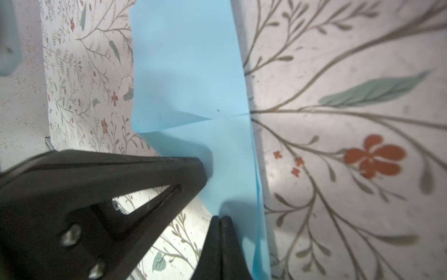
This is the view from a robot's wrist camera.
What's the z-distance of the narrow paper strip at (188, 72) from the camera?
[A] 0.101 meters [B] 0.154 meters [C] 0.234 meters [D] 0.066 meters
[A] 0.101 meters
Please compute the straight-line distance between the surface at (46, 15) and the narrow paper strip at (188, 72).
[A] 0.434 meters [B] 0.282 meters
[A] 0.434 meters
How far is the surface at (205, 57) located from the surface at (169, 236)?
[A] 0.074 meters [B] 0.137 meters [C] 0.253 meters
[B] 0.137 meters
